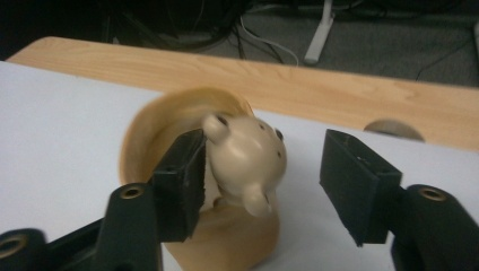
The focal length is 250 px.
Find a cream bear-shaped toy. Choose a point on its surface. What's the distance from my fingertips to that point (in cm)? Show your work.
Where the fingertips would meet: pixel (258, 154), depth ≈ 11.2 cm
Cream bear-shaped toy: pixel (245, 145), depth ≈ 7.0 cm
Ahead = object depth - fingertip depth = 7.0 - 11.2 = -4.2 cm
Right of the fingertips ≈ -0.7 cm
Down from the fingertips ≈ -0.6 cm
Total distance = sqrt(ahead^2 + right^2 + down^2) = sqrt((-4.2)^2 + (-0.7)^2 + (-0.6)^2) = 4.3 cm
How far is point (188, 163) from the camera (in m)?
0.07
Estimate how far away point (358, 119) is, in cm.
23.5
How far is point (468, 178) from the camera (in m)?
0.17
